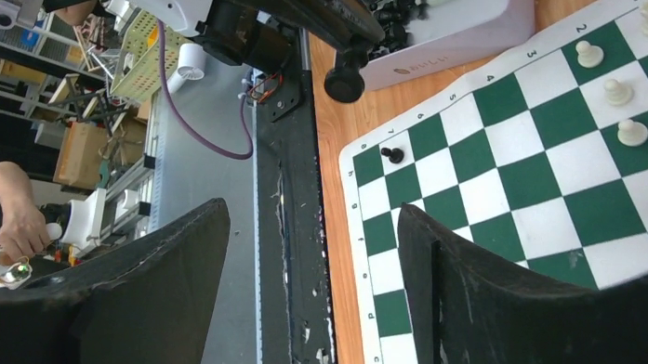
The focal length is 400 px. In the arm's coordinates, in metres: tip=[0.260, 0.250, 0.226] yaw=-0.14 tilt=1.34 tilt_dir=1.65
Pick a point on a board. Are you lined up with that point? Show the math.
Board: pixel (519, 170)
Going straight down, the gripper lands at: (518, 261)
Offset right in the picture: about 0.013 m
Offset up in the picture: about 0.067 m
Picture right, in the arm's axes = (cos(yaw), sin(yaw)) = (cos(-0.14), sin(-0.14)) = (0.990, -0.140)
Picture up, in the arm's axes = (-sin(yaw), cos(yaw)) = (0.140, 0.990)
Move = offset right * picture right + offset up * picture up = 0.013 * (0.990, -0.140) + 0.067 * (0.140, 0.990) = (0.022, 0.065) m
Goal = tip + move = (0.260, 0.250) + (0.022, 0.065) = (0.282, 0.315) m
Distance to move = sqrt(0.022^2 + 0.065^2) = 0.069 m
Lined up (within 0.02 m)? 0.069 >= 0.02, so no
